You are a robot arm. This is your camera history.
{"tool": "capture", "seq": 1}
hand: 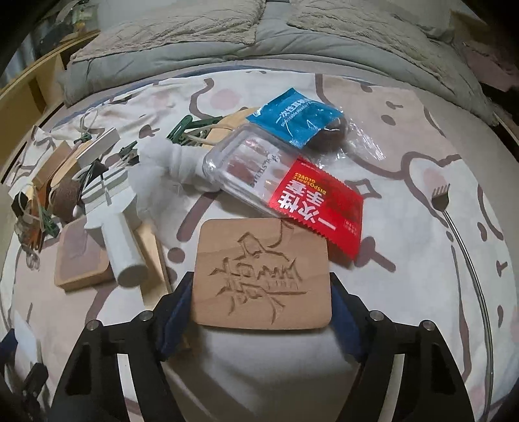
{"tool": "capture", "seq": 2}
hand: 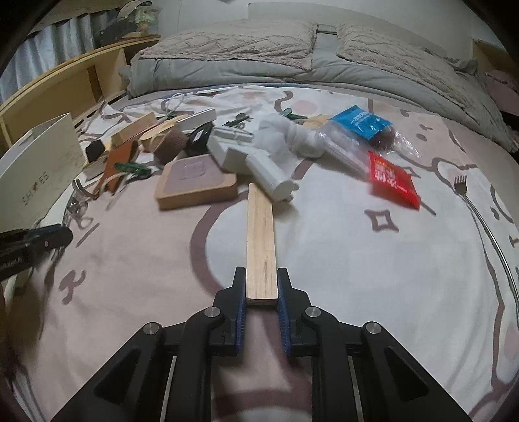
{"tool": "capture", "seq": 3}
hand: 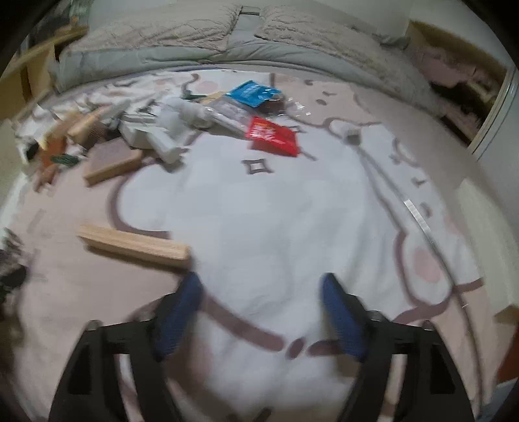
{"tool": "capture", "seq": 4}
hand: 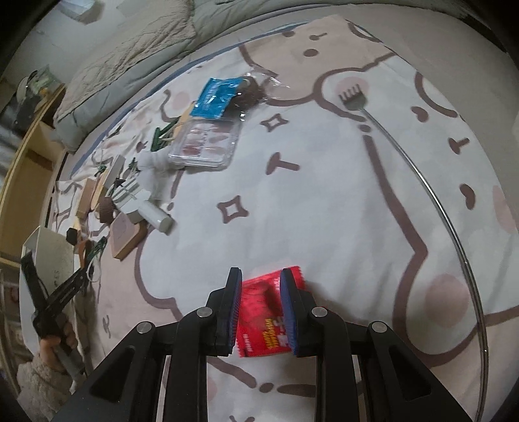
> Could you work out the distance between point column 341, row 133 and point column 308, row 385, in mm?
224
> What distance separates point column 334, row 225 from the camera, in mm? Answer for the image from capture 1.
116
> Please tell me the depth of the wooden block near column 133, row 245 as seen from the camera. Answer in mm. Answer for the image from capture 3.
116
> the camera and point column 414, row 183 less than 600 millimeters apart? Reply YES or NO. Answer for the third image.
YES
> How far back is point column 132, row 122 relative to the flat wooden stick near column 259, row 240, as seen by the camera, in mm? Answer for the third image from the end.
130
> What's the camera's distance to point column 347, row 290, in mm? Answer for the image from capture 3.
132
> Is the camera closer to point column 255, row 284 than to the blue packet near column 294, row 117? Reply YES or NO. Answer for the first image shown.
YES
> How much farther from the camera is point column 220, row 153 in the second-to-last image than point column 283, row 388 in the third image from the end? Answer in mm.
129
